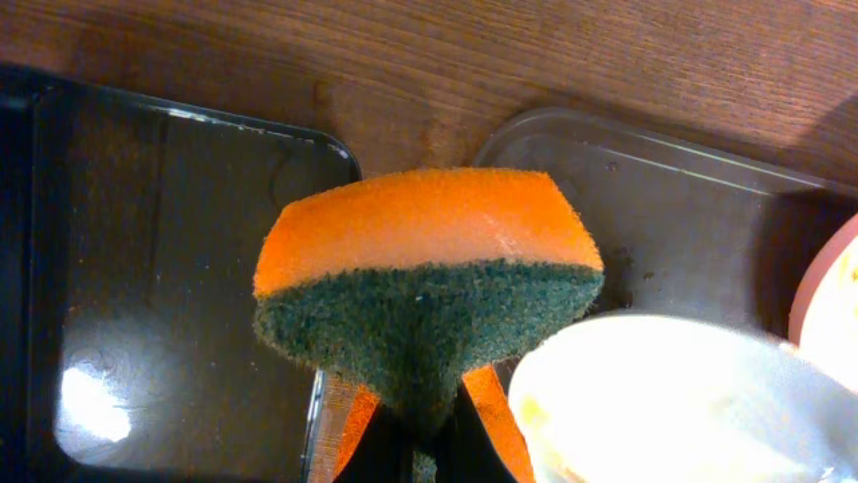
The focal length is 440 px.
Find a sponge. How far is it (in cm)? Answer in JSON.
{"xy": [429, 281], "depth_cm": 6.2}
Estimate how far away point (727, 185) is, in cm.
27.2
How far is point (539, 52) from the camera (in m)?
0.249
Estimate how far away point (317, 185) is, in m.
0.254
